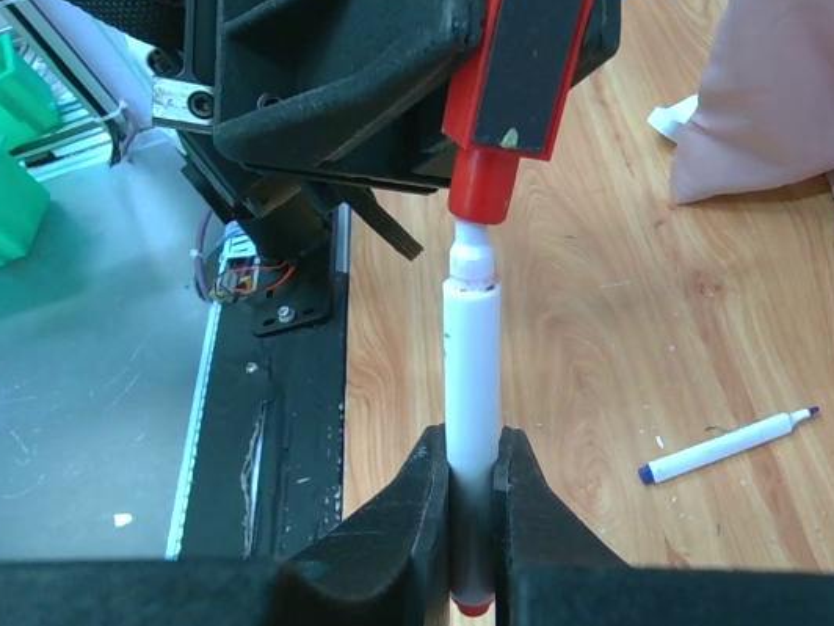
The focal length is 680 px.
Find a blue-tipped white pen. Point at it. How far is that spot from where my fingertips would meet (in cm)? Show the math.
Where the fingertips would meet: pixel (480, 445), depth ≈ 14.9 cm
Blue-tipped white pen: pixel (775, 427), depth ≈ 39.3 cm
Ahead = object depth - fingertip depth = 39.3 - 14.9 = 24.4 cm
Right of the fingertips ≈ 16.2 cm
Down from the fingertips ≈ 2.2 cm
Total distance = √(ahead² + right² + down²) = √(24.4² + 16.2² + 2.2²) = 29.4 cm
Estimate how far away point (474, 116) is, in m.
0.088
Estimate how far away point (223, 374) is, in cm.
54.0
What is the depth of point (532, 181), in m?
0.582
